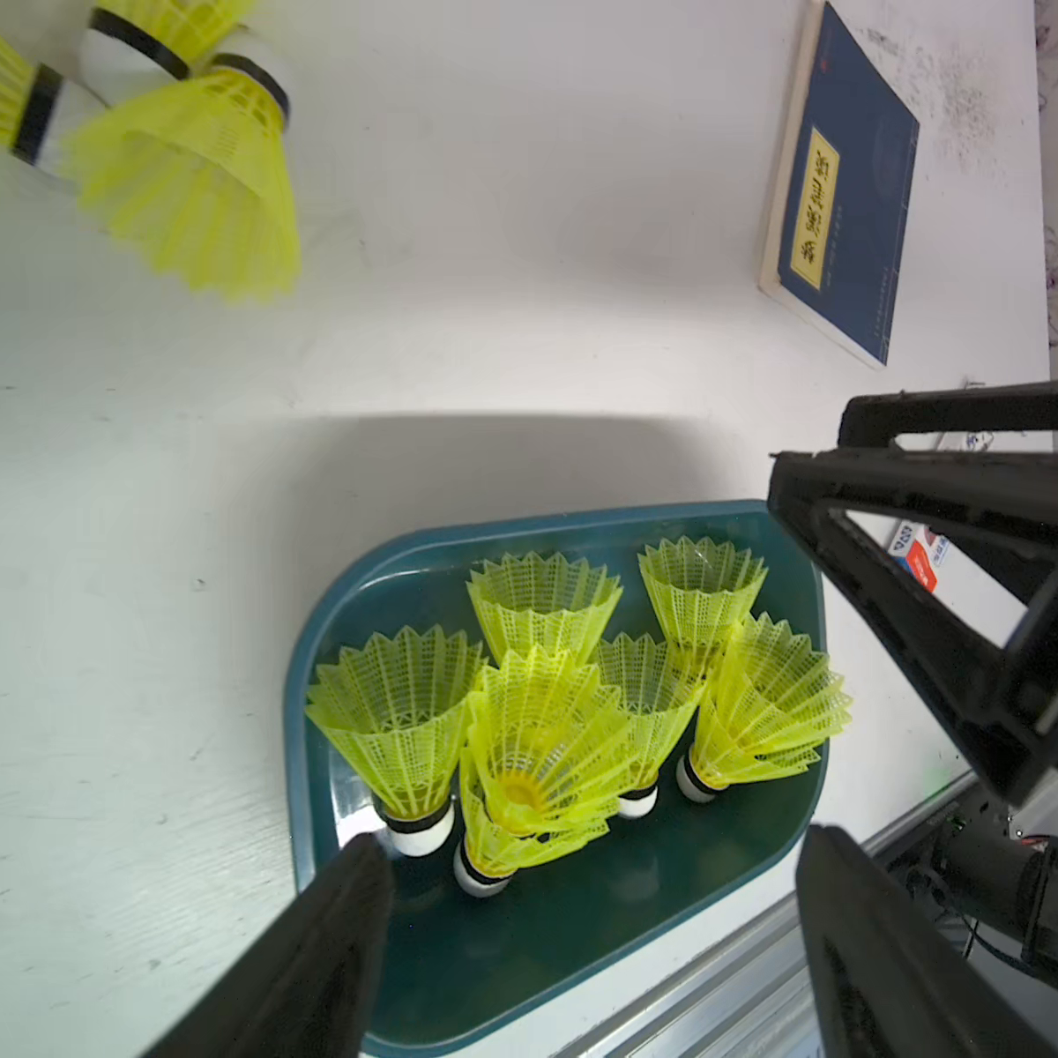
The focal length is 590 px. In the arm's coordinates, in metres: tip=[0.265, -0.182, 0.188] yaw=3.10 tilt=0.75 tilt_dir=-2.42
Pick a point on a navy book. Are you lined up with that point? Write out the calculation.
Navy book: at (848, 193)
Going straight down, the gripper lands at: (379, 674)
Offset right in the image ≈ 0.302 m
Offset up in the image ≈ 0.261 m
Image right, in the arm's axes = (cos(yaw), sin(yaw)) = (cos(3.10), sin(3.10)) = (-0.999, 0.042)
Image up, in the arm's axes = (-sin(yaw), cos(yaw)) = (-0.042, -0.999)
Move = offset right × image right + offset up × image up = 0.302 × (-0.999, 0.042) + 0.261 × (-0.042, -0.999) = (-0.313, -0.248) m
New position = tip + move = (0.265, -0.182) + (-0.313, -0.248) = (-0.048, -0.430) m
Length of the move = √((-0.313)² + (-0.248)²) = 0.399 m
Lined up (within 0.02 m)? 0.399 ≥ 0.02, so no
